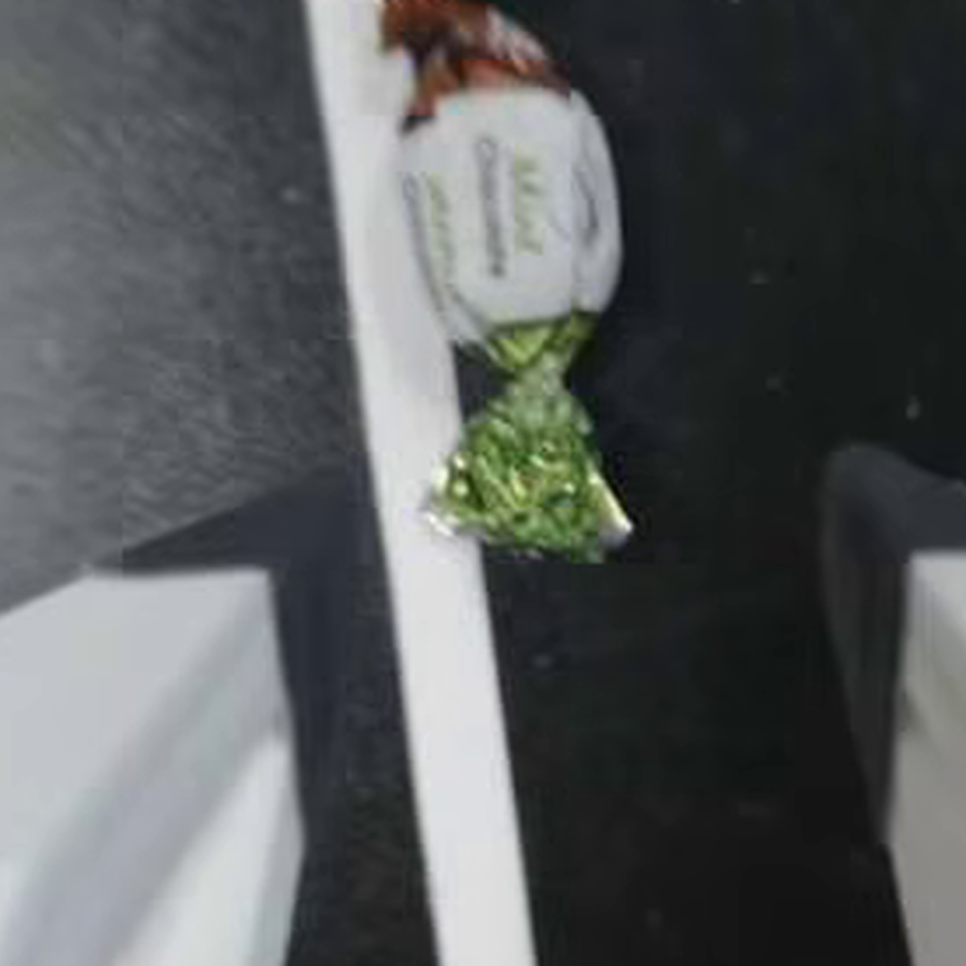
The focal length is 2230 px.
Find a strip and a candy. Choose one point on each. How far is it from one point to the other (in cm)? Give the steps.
Strip: pixel (418, 582), depth ≈ 22.3 cm
Candy: pixel (502, 211), depth ≈ 20.6 cm
Gap in the image plane ≈ 3.6 cm
Depth gap = 22.3 − 20.6 = 1.7 cm
Straight-line distance = √(gap in the image plane² + depth gap²) = √(3.6² + 1.7²) = 4.0 cm
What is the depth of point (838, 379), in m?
0.22
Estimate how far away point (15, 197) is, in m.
0.23
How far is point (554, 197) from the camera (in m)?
0.21
